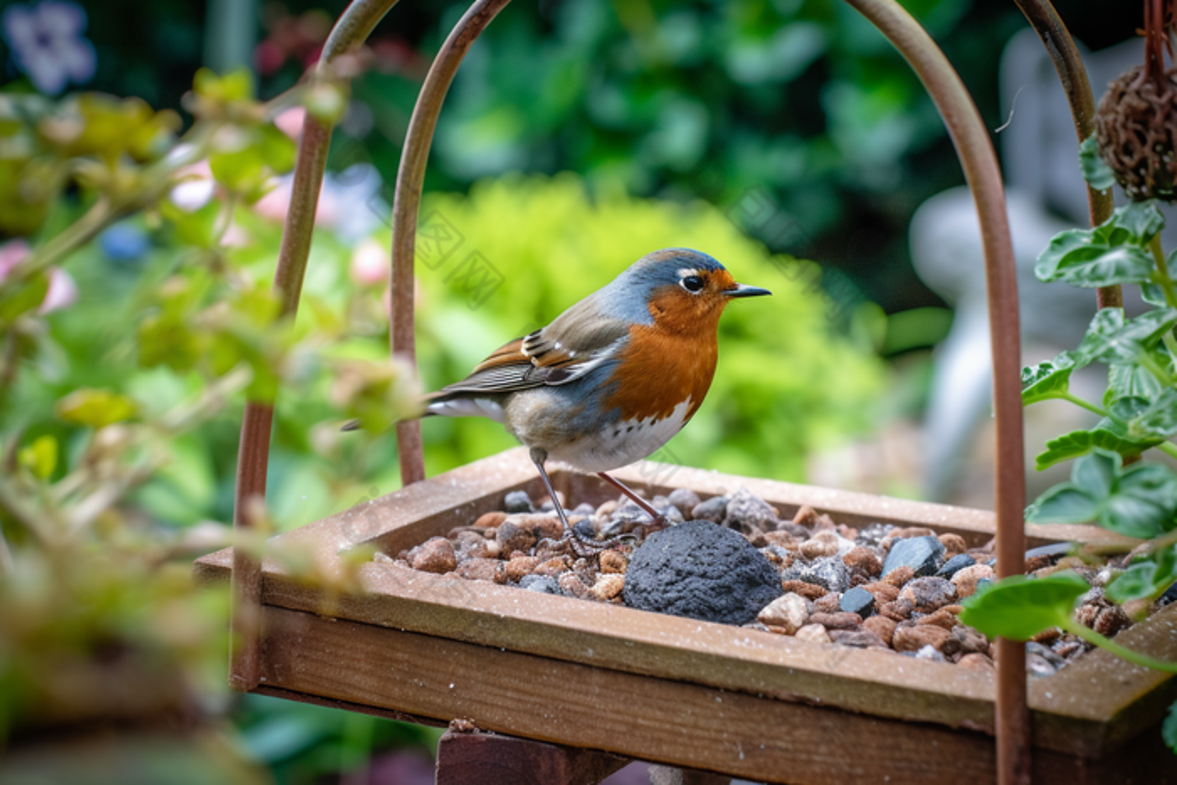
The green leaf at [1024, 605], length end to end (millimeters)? 38 mm.
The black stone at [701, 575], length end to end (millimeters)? 53 mm.
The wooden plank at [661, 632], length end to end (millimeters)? 311 mm.
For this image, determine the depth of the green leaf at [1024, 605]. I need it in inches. 18.4 in.
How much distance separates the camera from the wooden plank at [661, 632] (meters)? 0.530 m.
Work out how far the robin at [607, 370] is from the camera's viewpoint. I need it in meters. 0.641 m.
